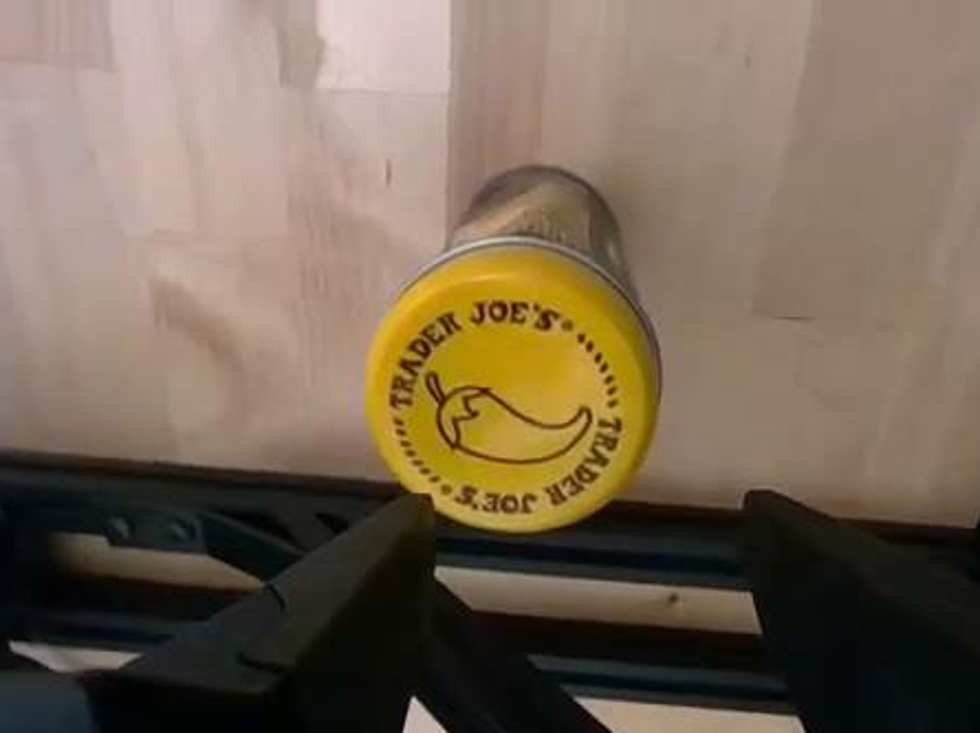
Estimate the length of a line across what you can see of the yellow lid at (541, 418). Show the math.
Actual span ≈ 4.7 cm
Edges: (410, 287), (615, 493)
Span in pixels = √((615 − 410)² + (493 − 287)²) = 291 px
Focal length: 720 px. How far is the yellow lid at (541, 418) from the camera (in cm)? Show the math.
Distance = focal length × actual span ÷ span in pixels = 720 × 4.7 ÷ 291 = 11.6 cm
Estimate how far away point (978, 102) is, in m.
0.187
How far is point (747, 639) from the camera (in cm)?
26.6
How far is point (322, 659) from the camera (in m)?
0.066
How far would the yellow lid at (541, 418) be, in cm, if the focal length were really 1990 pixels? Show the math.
Distance = focal length × actual span ÷ span in pixels = 1990 × 4.7 ÷ 291 = 32.1 cm
